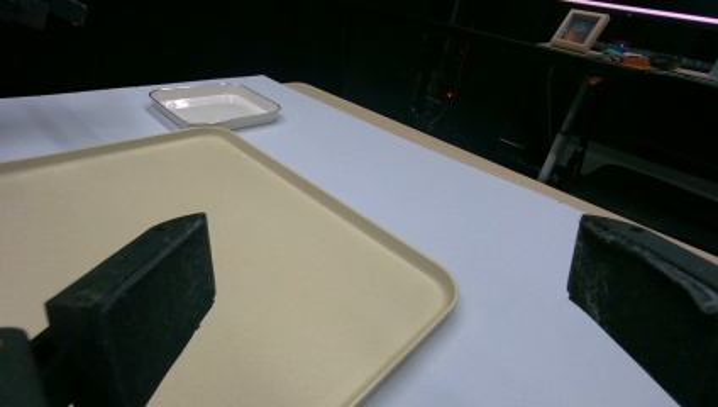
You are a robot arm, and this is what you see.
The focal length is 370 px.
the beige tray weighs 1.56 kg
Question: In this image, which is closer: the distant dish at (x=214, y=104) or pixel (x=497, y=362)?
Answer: Pixel (x=497, y=362), it seems.

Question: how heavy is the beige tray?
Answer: The beige tray weighs 1.56 kg.

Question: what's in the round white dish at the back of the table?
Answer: The white dish isn't round, it's rectangular with rounded corners, and it looks empty.

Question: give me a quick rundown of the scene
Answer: A large empty beige tray sits on a white table, with a smaller white dish with a dark rim beyond it. Two dark gripper fingers show at the left and right edges. The background is dark, with a picture frame and some clutter on a desk or shelf at the upper right.

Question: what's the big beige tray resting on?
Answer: the white tabletop

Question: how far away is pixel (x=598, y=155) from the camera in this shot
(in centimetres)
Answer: 136.7 cm.

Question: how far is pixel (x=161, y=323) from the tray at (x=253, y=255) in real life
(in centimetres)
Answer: I'd say 23.6 cm.

